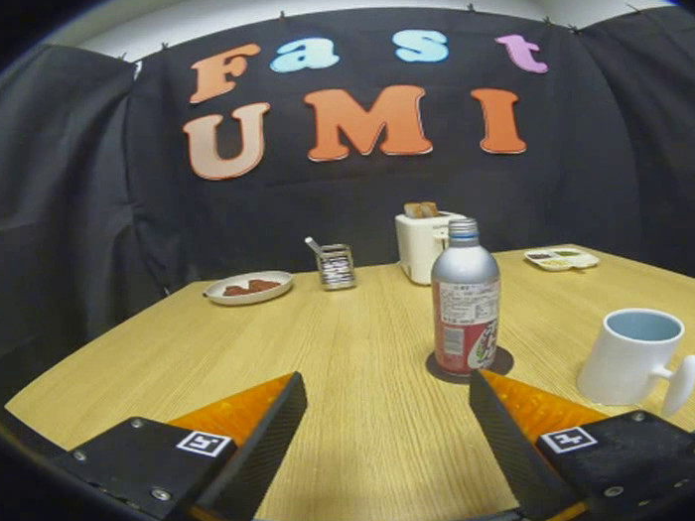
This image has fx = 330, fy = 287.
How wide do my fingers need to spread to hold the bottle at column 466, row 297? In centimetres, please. I'd estimate 5.9 centimetres.
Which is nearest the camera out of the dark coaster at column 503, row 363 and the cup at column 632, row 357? That's the cup.
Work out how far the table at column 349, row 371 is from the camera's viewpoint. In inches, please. Somewhere near 13.0 inches.
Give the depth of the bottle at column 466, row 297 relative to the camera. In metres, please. I'd estimate 0.266 metres.
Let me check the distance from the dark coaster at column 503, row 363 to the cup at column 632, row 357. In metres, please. approx 0.145 metres
